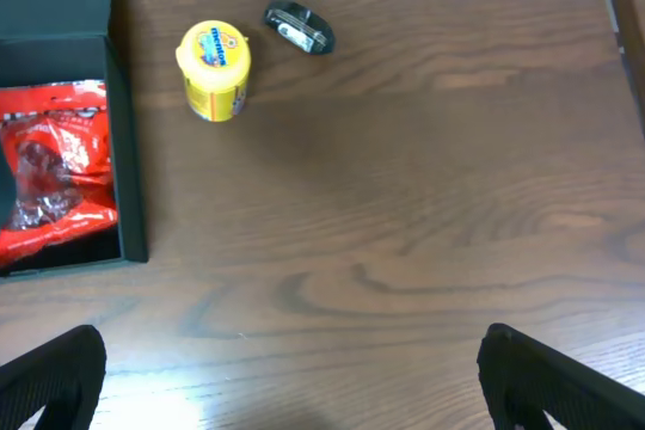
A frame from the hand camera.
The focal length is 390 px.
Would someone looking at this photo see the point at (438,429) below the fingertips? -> Yes.
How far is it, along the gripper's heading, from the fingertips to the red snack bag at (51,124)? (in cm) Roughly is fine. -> Approximately 25 cm.
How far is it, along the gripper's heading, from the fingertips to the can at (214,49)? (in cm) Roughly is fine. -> Approximately 26 cm.
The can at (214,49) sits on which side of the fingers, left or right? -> Left, as far as I can tell.
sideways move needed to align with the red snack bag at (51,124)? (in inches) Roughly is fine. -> Best guess: 8 in left.
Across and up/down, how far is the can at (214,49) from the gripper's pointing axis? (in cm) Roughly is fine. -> You'd move 6 cm left and 6 cm up.
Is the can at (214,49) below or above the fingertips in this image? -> The can at (214,49) appears above the fingertips in the image.
